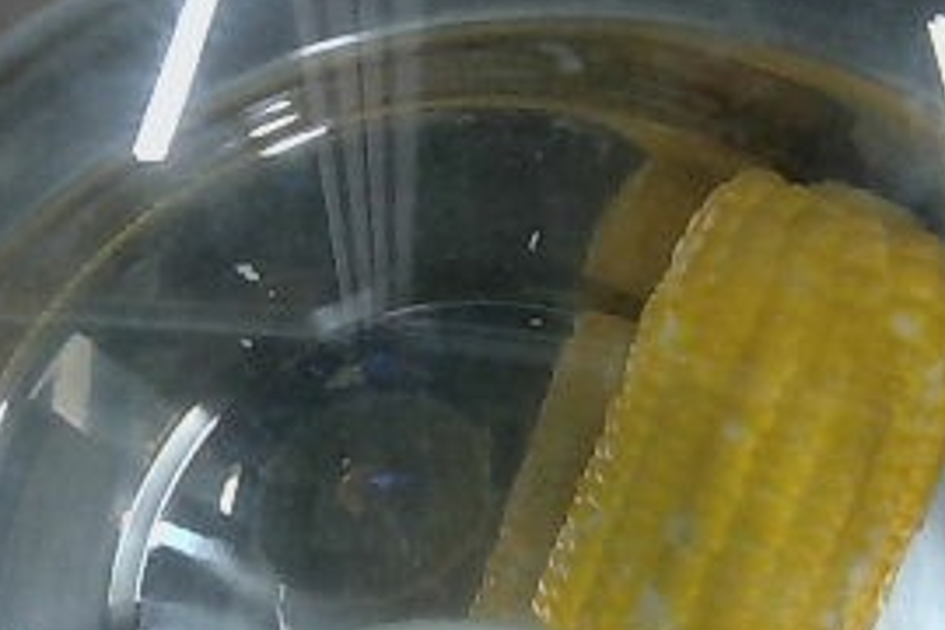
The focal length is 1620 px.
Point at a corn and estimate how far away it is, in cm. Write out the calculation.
Position in the image: (778, 442)
Edges: (606, 409), (910, 543)
Apparent size = √((910 − 606)² + (543 − 409)²) = 332 px
Actual size ≈ 4.8 cm
Distance = focal length × actual size ÷ apparent size = 1620 × 4.8 ÷ 332 = 23.4 cm
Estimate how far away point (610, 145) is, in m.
0.238
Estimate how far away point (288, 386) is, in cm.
26.5
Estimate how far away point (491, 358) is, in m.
0.260
